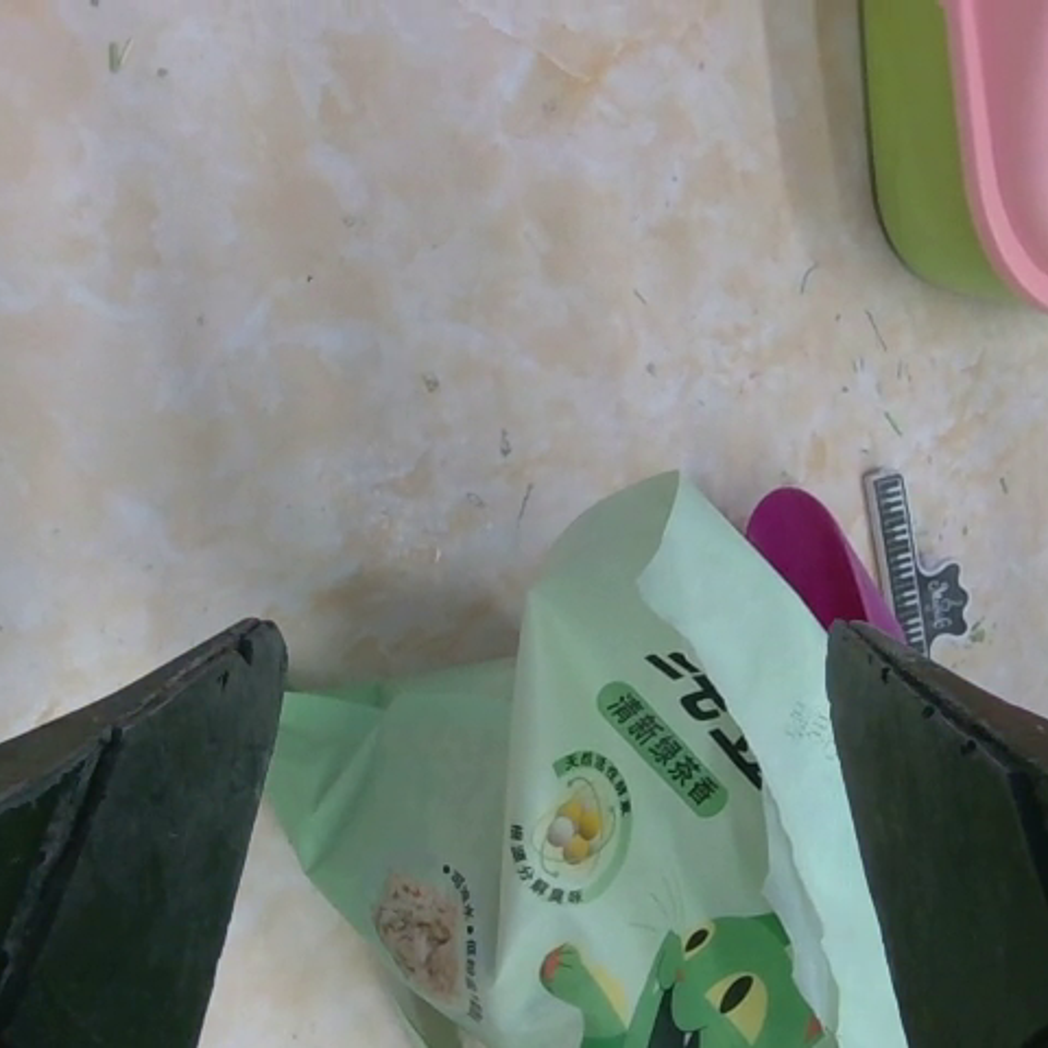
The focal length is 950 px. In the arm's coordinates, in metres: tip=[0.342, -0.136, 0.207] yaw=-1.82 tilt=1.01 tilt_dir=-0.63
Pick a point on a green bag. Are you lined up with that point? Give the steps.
Green bag: at (566, 817)
Where the gripper would land, going straight down: (259, 598)
Error right in the image ~ 0.049 m
Error up in the image ~ -0.052 m
Image right, in the arm's axes = (cos(yaw), sin(yaw)) = (cos(-1.82), sin(-1.82)) = (-0.247, -0.969)
Image up, in the arm's axes = (-sin(yaw), cos(yaw)) = (0.969, -0.247)
Move = error right * image right + error up * image up = 0.049 * (-0.247, -0.969) + (-0.052) * (0.969, -0.247) = (-0.062, -0.035) m
New position = tip + move = (0.342, -0.136) + (-0.062, -0.035) = (0.280, -0.171) m
Distance to move = sqrt((-0.062)**2 + (-0.035)**2) = 0.071 m
Lined up (within 0.02 m)? 0.071 >= 0.02, so no
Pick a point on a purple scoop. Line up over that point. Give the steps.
Purple scoop: at (798, 536)
Where the gripper would land, going straight down: (259, 598)
Error right in the image ~ 0.214 m
Error up in the image ~ 0.022 m
Image right, in the arm's axes = (cos(yaw), sin(yaw)) = (cos(-1.82), sin(-1.82)) = (-0.247, -0.969)
Image up, in the arm's axes = (-sin(yaw), cos(yaw)) = (0.969, -0.247)
Move = error right * image right + error up * image up = 0.214 * (-0.247, -0.969) + 0.022 * (0.969, -0.247) = (-0.032, -0.213) m
New position = tip + move = (0.342, -0.136) + (-0.032, -0.213) = (0.310, -0.349) m
Distance to move = sqrt((-0.032)**2 + (-0.213)**2) = 0.215 m
Already lined up (within 0.02 m)? 0.215 >= 0.02, so no
